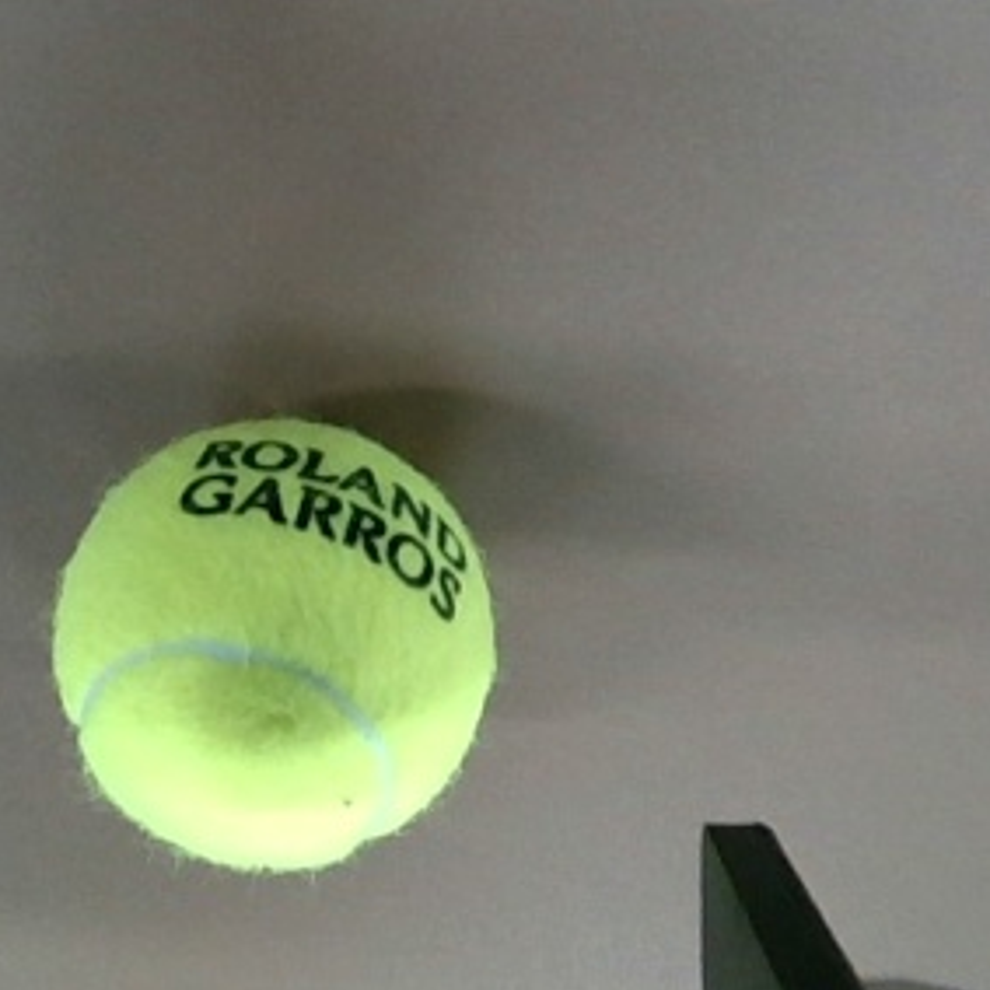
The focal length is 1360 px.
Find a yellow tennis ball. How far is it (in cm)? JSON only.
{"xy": [274, 641], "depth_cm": 17.9}
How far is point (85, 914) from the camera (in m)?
0.290
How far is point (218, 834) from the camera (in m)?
0.189
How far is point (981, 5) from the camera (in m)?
0.189
